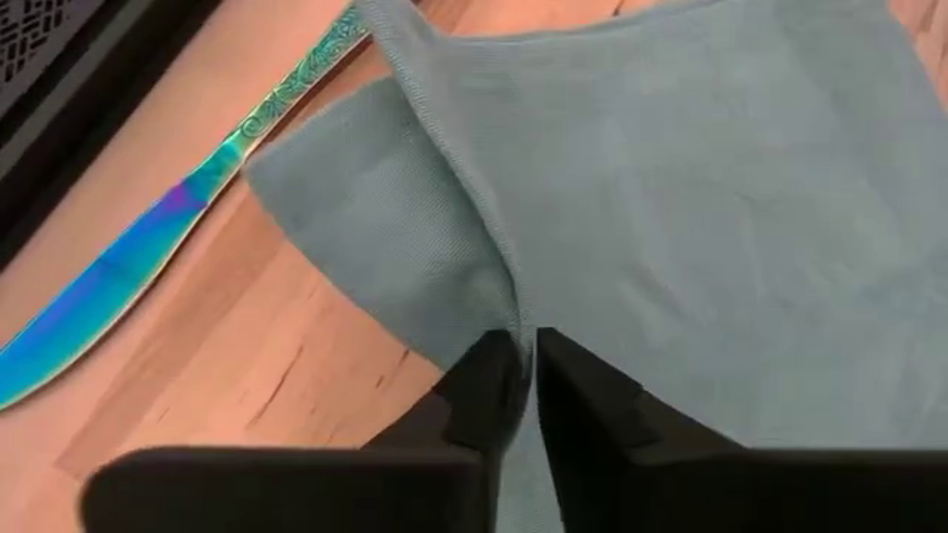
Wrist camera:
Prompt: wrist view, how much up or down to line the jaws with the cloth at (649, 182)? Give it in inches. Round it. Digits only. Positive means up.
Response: 1

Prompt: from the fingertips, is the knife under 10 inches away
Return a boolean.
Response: True

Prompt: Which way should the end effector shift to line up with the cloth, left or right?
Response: right

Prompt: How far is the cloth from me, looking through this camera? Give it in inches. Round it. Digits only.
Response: 6

